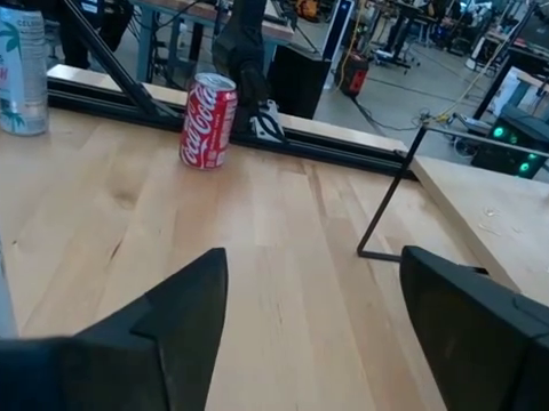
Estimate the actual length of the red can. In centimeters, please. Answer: 13.3
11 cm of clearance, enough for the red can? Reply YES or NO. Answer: YES
